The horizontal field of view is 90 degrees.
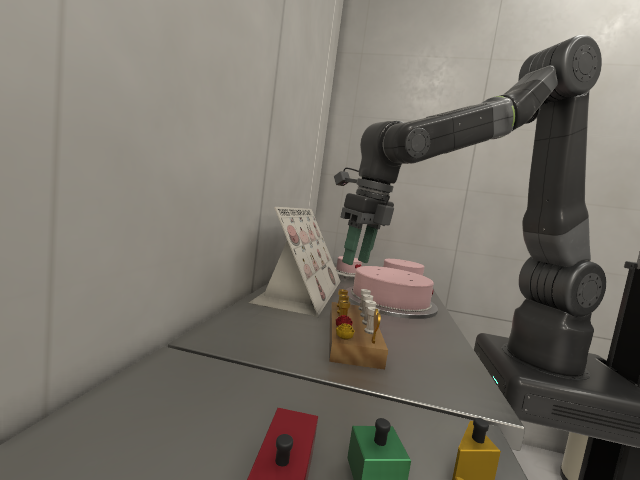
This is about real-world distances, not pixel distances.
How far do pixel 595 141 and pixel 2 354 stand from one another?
1.970 metres

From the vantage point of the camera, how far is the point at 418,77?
5.034 feet

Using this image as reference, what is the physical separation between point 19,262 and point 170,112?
0.970ft

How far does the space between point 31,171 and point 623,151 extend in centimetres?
197.2

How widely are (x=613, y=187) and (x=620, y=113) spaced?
319mm

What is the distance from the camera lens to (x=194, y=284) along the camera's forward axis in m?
0.645

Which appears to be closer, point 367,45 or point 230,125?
point 230,125

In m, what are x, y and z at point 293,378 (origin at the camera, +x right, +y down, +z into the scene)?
(-0.043, 0.226, 0.519)

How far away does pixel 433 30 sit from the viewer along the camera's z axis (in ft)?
4.937

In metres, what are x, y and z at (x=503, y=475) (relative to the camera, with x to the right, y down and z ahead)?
(0.215, 0.276, 0.373)

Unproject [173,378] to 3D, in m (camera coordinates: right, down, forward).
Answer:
(-0.219, 0.207, 0.476)

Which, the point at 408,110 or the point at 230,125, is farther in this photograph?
the point at 408,110

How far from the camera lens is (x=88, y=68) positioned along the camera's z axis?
14.25 inches

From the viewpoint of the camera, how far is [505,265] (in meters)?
1.526

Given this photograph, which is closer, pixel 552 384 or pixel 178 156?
pixel 178 156

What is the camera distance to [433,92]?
1.527 m

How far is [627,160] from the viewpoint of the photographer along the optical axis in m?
1.395

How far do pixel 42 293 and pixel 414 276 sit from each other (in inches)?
37.07

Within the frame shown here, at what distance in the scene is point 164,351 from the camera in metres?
0.549

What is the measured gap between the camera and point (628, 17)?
1.353 metres

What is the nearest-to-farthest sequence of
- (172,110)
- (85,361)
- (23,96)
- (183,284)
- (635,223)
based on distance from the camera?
(23,96) < (85,361) < (172,110) < (183,284) < (635,223)

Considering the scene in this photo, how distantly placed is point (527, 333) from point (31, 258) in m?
0.854

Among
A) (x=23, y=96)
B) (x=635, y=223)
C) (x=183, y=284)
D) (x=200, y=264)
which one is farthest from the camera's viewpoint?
(x=635, y=223)
